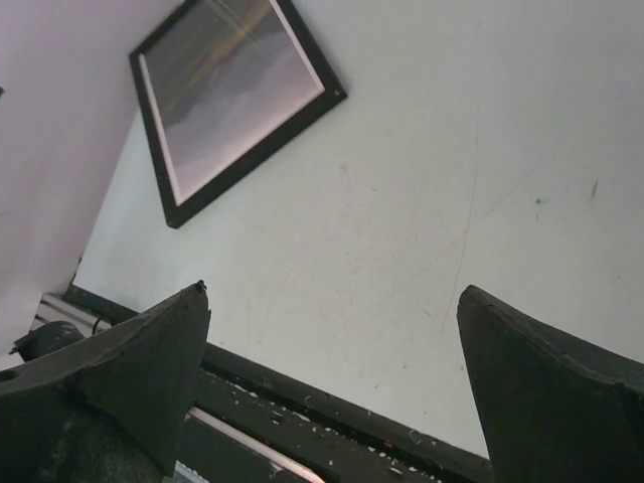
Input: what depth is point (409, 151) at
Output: 0.515 m.
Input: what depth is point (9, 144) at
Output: 0.751 m.
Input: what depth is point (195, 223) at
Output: 0.673 m.
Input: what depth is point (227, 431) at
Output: 0.543 m.
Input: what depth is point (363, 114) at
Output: 0.563 m.
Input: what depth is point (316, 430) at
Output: 0.482 m.
